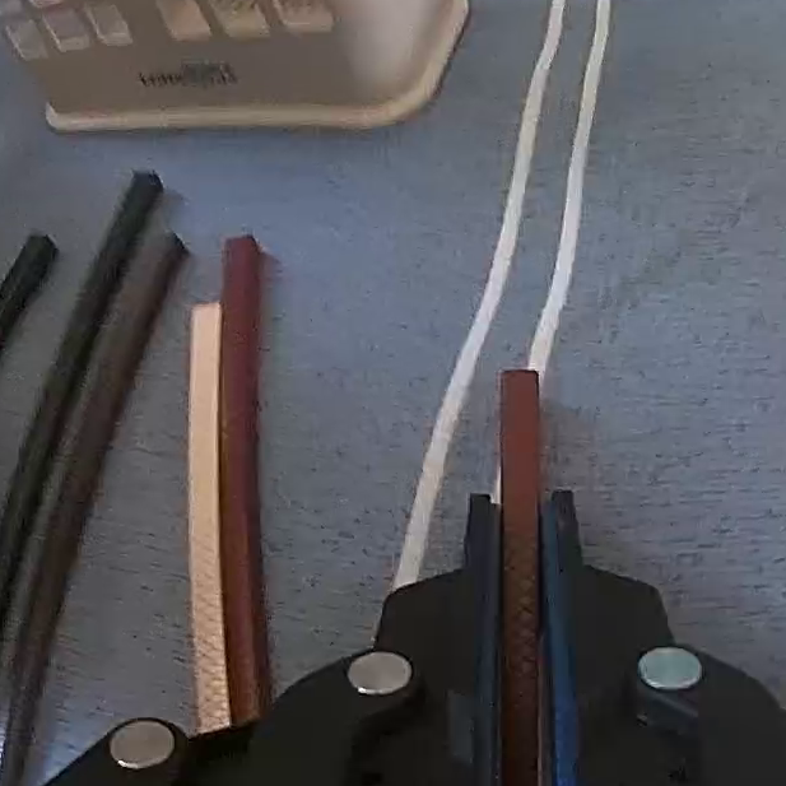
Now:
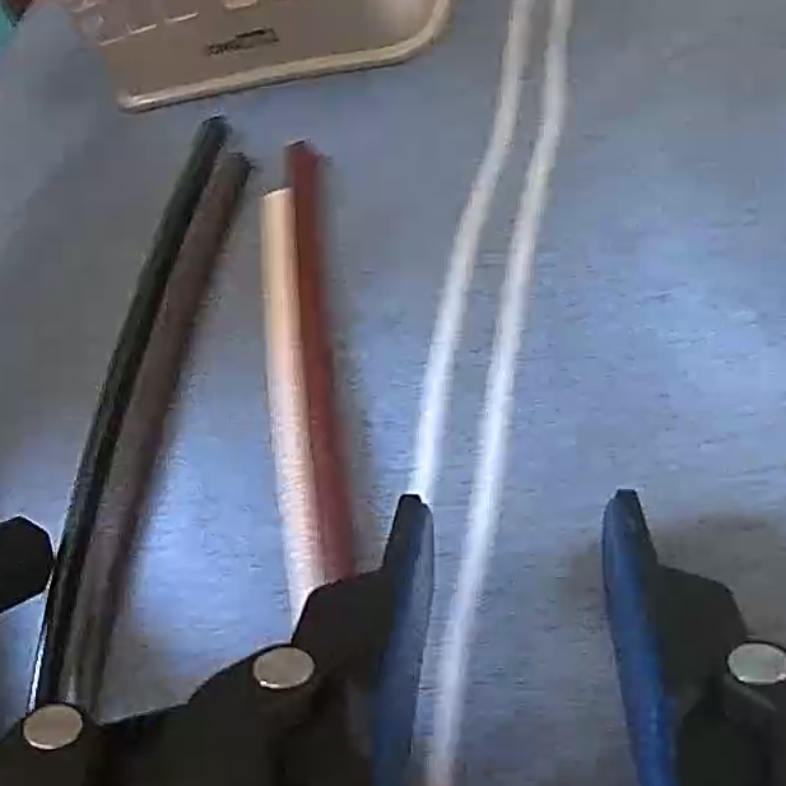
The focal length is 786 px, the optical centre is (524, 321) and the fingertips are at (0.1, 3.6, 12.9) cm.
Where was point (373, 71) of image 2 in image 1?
[348, 140]
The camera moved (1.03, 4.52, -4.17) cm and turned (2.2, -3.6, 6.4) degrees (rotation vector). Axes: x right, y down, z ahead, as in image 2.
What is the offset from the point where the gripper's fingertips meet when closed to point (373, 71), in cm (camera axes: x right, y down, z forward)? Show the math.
Match in image 1: (348, 140)
Lens distortion: small
Without the rotation = (348, 140) rotated by (-2.2, 3.6, -6.4) degrees = (383, 191)
Shift in y = 191 - 71 = 120 px
Pixels from centre = 191 - 321 = -130 px
Depth = (focal length * move down - pixels from centre * move ahead) / shift = (786 * 4.52 - (-130) * (-4.17)) / 120 = (3552.72 - 542.1) / 120 = 3010.62 / 120 = 25.1 cm
Right of the camera ≈ -5.1 cm
Down from the camera ≈ -8.4 cm
Offset = (right, down, depth) - fingertips = (-5.1, -8.4, 25.1) - (0.1, 3.6, 12.9) = (-5.2, -12.0, 12.2) cm
Between the fingers? no
